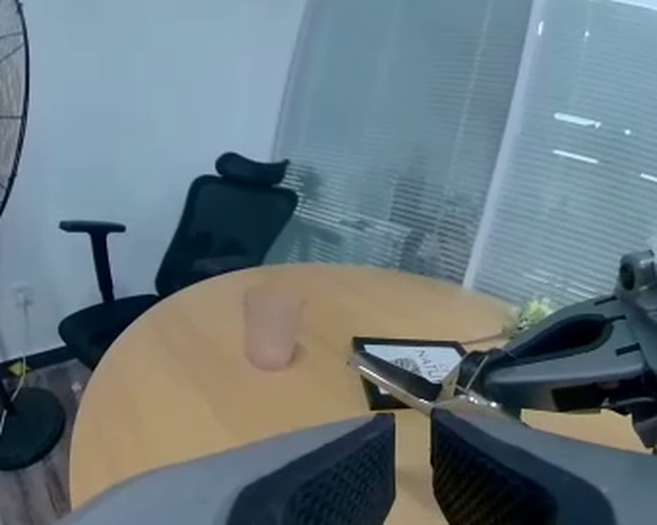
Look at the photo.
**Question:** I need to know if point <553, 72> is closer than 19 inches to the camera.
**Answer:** no

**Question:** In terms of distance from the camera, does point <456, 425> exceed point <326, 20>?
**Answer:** no

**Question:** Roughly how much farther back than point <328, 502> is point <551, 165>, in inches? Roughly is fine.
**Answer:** 23

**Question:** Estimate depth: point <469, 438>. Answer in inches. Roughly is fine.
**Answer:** 3

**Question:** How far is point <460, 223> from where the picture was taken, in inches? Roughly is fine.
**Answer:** 35

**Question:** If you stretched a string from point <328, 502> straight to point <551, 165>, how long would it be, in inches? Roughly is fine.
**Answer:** 37

